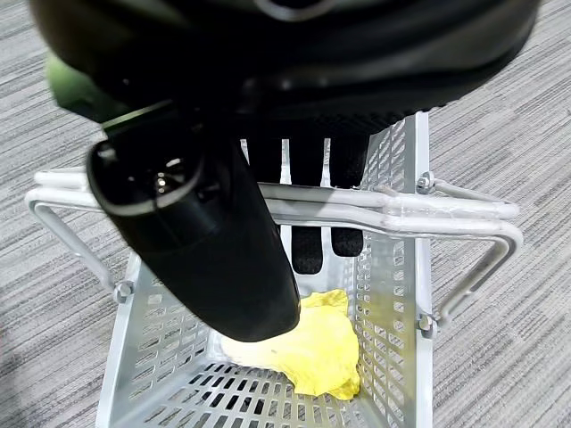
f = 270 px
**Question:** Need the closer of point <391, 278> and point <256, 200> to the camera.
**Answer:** point <256, 200>

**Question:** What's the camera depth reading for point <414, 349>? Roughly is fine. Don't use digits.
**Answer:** twenty-two centimetres

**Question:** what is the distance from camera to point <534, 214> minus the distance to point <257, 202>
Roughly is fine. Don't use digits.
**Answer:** sixty centimetres

